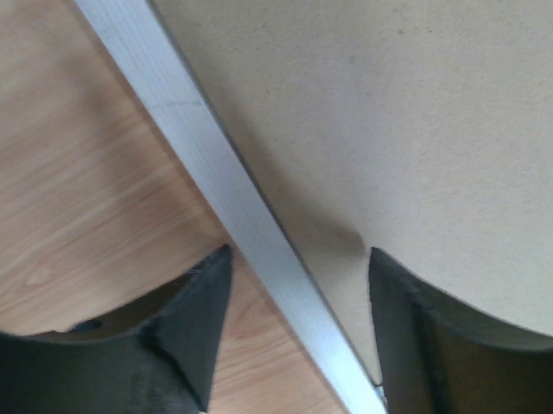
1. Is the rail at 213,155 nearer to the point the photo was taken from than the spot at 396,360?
no
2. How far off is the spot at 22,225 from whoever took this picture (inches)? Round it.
5 inches
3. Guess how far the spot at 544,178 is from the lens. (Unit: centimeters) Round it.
17 centimeters
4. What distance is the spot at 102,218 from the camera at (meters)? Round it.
0.14 meters
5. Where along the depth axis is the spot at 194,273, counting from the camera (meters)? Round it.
0.11 meters
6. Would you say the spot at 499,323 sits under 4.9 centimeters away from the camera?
no
